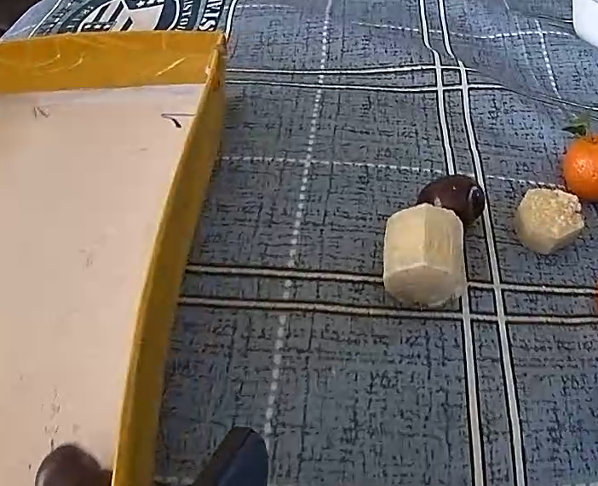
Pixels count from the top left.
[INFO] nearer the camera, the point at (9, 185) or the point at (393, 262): The point at (393, 262).
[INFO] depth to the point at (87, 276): 0.21 m.
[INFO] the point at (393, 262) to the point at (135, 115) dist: 0.18 m.
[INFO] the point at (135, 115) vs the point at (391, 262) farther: The point at (135, 115).
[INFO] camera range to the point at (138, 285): 0.21 m.
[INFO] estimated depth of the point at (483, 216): 0.24 m.
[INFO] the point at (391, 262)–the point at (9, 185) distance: 0.20 m.
